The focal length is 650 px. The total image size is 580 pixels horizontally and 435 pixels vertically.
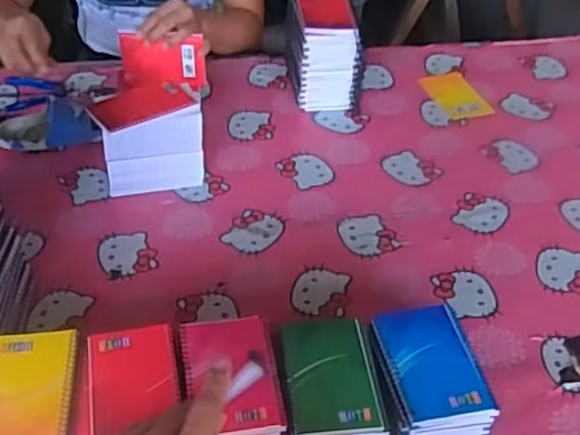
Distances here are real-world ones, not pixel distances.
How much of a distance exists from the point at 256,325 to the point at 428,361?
0.176 meters

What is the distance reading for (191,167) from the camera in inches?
37.07

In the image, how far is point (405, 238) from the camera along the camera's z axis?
0.893 m

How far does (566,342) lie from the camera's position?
0.765 m

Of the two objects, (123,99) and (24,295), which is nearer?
(24,295)

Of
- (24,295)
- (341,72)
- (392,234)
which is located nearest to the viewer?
(24,295)

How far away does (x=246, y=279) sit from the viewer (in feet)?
2.717

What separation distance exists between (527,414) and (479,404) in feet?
0.420

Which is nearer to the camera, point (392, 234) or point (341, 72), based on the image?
point (392, 234)

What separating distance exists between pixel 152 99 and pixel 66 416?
1.647 feet

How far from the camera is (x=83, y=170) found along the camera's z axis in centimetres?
99.1

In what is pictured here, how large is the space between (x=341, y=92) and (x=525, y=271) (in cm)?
43.6

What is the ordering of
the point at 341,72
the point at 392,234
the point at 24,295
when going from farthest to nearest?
the point at 341,72 → the point at 392,234 → the point at 24,295

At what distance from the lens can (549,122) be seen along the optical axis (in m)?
1.125

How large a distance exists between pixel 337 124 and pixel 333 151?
83 millimetres

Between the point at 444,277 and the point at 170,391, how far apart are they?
40.8 cm

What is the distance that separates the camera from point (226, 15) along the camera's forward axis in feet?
4.036

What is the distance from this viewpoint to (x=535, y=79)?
1232 mm

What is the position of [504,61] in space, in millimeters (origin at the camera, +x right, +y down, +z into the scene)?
(396, -278, 1270)

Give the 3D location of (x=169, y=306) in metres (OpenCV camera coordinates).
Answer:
(-0.149, 0.112, 0.785)

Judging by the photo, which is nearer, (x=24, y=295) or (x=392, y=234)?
(x=24, y=295)

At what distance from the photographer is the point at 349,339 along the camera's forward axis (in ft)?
2.142

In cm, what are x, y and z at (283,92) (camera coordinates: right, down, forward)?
(-1.3, -20.7, 117.0)
